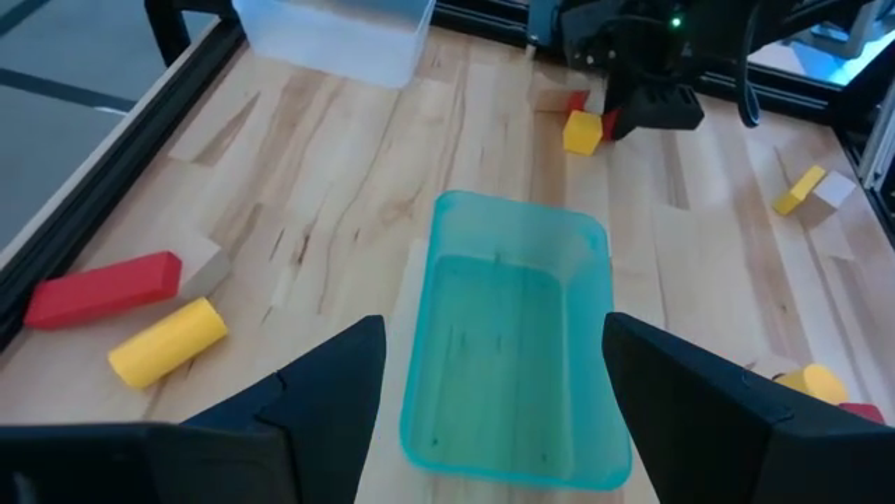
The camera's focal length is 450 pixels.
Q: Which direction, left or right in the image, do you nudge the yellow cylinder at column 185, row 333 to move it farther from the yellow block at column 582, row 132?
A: left
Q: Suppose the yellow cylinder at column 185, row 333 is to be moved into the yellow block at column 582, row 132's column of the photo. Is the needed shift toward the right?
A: yes
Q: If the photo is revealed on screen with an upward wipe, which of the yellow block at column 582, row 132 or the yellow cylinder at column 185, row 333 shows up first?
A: the yellow cylinder
